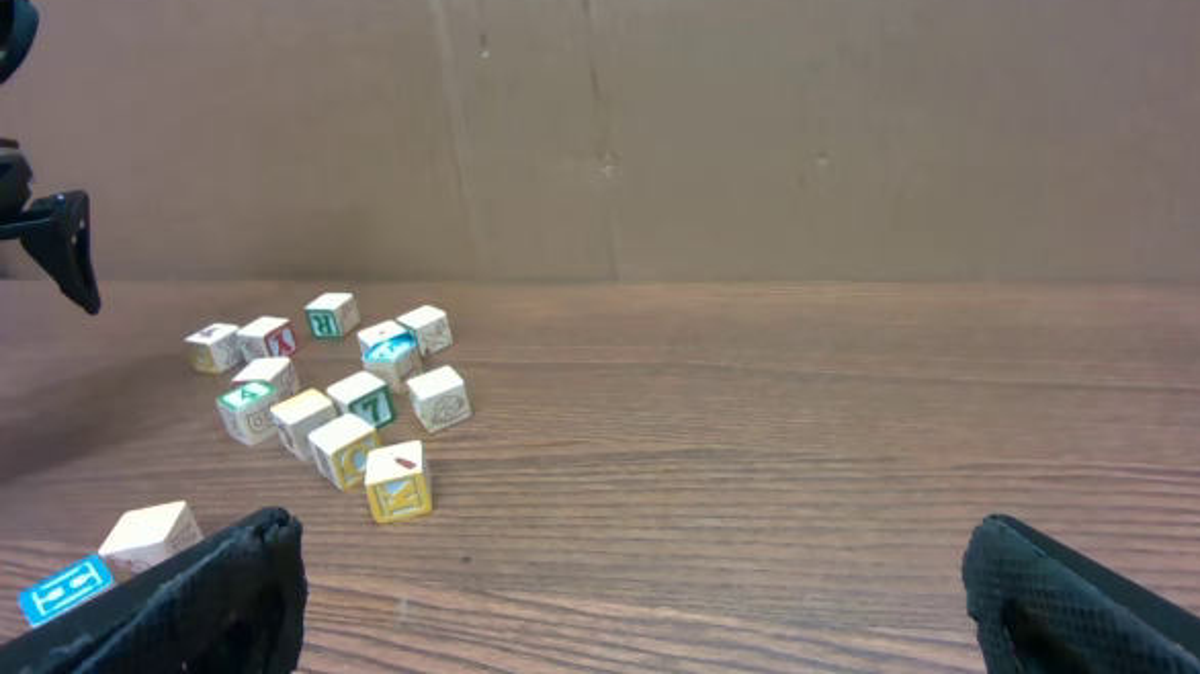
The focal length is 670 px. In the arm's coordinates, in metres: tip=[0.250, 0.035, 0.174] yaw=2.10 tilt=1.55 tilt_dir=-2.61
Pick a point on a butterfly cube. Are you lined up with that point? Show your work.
Butterfly cube: pixel (439, 396)
Spot straight below the gripper: below the picture
Error right in the picture ≈ -0.155 m
Error up in the picture ≈ 0.297 m
Picture right, in the arm's axes = (cos(yaw), sin(yaw)) = (cos(2.10), sin(2.10)) = (-0.505, 0.863)
Picture up, in the arm's axes = (-sin(yaw), cos(yaw)) = (-0.863, -0.505)
Move = error right * picture right + error up * picture up = -0.155 * (-0.505, 0.863) + 0.297 * (-0.863, -0.505) = (-0.178, -0.284) m
New position = tip + move = (0.250, 0.035) + (-0.178, -0.284) = (0.072, -0.249) m
Distance to move = sqrt((-0.178)^2 + (-0.284)^2) = 0.335 m
Lined up (within 0.02 m)? 0.335 >= 0.02, so no
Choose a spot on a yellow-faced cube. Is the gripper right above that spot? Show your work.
Yellow-faced cube: pixel (398, 486)
Spot straight below the gripper: below the picture
Error right in the picture ≈ -0.153 m
Error up in the picture ≈ 0.212 m
Picture right, in the arm's axes = (cos(yaw), sin(yaw)) = (cos(2.10), sin(2.10)) = (-0.505, 0.863)
Picture up, in the arm's axes = (-sin(yaw), cos(yaw)) = (-0.863, -0.505)
Move = error right * picture right + error up * picture up = -0.153 * (-0.505, 0.863) + 0.212 * (-0.863, -0.505) = (-0.106, -0.239) m
New position = tip + move = (0.250, 0.035) + (-0.106, -0.239) = (0.144, -0.204) m
Distance to move = sqrt((-0.106)^2 + (-0.239)^2) = 0.261 m
Lined up (within 0.02 m)? 0.261 >= 0.02, so no
